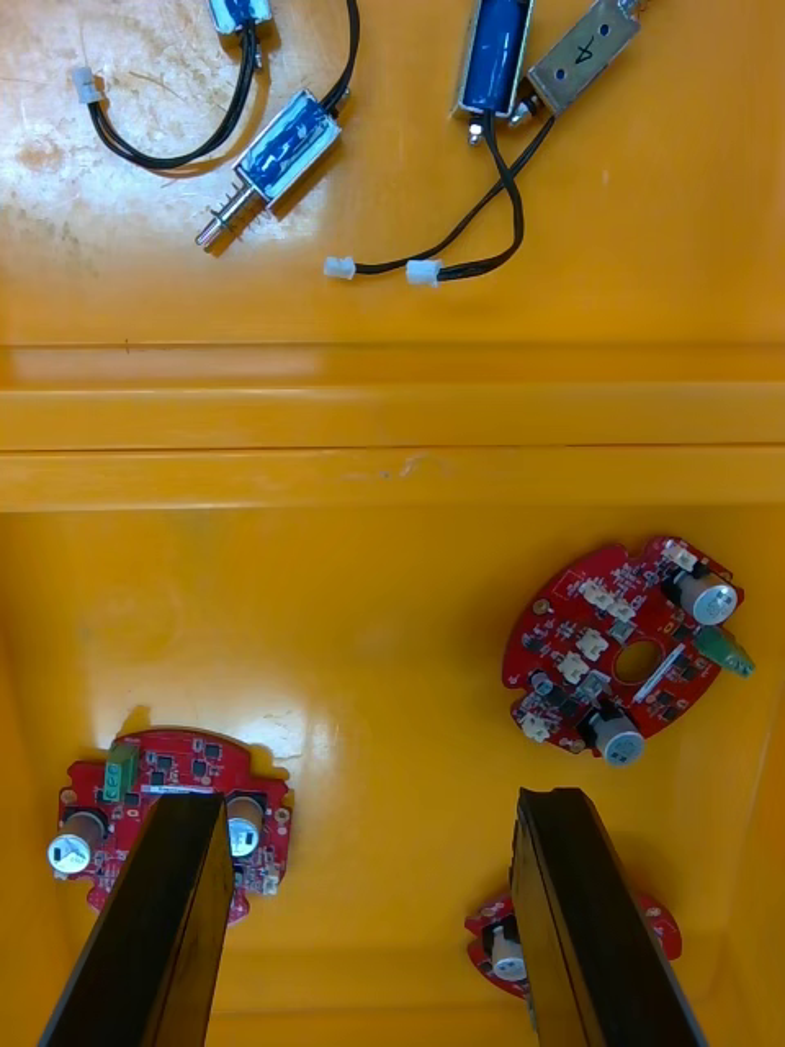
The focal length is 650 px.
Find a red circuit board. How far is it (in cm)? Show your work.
Location: (555, 624)
Edges: (503, 667), (698, 626)
Size in the image = √((698 − 503)² + (667 − 626)²) = 199 px
Actual size ≈ 7.5 cm
Distance = focal length × actual size / size in the image = 650 × 7.5 / 199 = 24.5 cm
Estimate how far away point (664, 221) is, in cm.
19.9
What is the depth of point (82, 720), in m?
0.25
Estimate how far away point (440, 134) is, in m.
0.19
